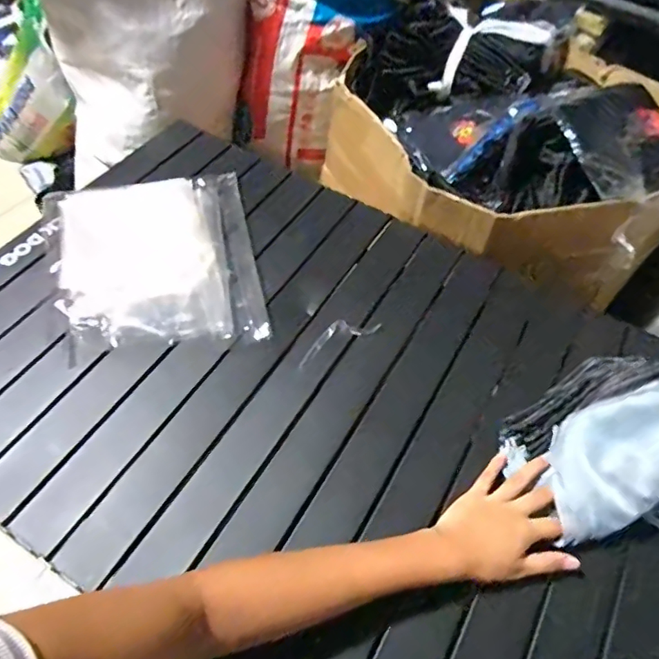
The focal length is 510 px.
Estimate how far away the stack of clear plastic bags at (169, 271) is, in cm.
67.9
